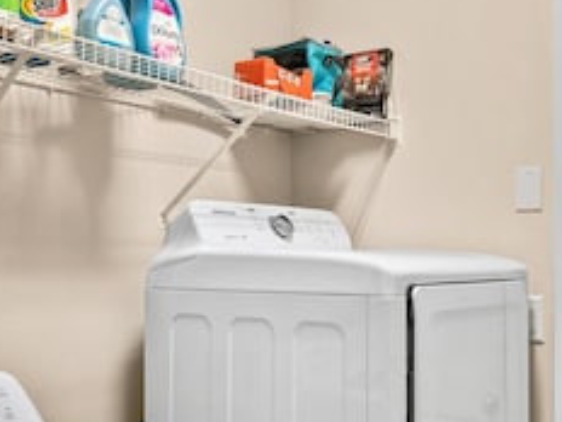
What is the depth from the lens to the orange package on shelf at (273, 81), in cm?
209.5
